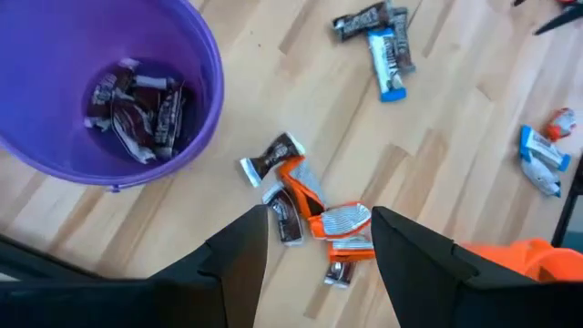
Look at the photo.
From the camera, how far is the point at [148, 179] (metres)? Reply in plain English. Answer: The distance from the camera to the point at [148, 179] is 0.194 meters.
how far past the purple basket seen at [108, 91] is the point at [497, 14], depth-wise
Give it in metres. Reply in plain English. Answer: Seen from the camera, the point at [497, 14] lies further off than the purple basket seen at [108, 91] by about 0.159 meters.
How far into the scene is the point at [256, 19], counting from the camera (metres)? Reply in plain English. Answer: The point at [256, 19] has a depth from the camera of 0.334 meters.
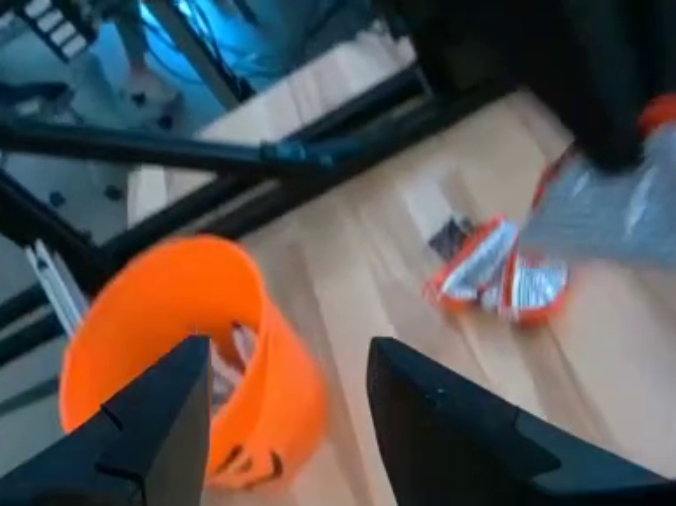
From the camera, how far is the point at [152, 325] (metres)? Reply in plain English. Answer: The distance from the camera to the point at [152, 325] is 0.380 meters.
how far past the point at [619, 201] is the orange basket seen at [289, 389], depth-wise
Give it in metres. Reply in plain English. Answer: Seen from the camera, the orange basket seen at [289, 389] lies further off than the point at [619, 201] by about 0.185 meters.
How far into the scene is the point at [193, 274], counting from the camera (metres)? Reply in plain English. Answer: The point at [193, 274] has a depth from the camera of 0.366 meters.
